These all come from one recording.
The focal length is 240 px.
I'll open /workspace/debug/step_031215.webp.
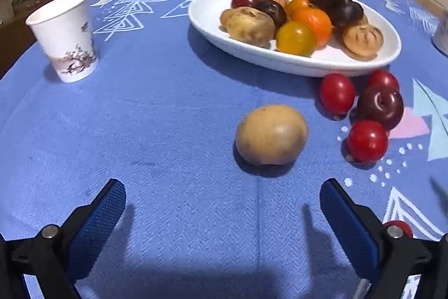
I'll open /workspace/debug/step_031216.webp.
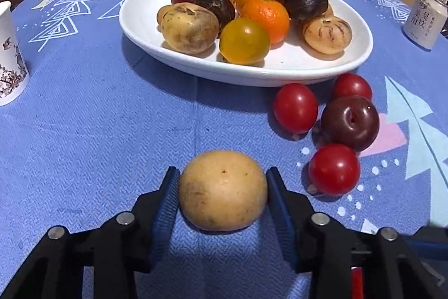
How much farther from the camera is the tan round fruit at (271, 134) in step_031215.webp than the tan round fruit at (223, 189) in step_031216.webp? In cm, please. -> 2.9
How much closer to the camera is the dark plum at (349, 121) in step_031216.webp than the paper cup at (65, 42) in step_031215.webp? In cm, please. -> 6.2
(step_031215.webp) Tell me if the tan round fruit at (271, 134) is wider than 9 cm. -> no
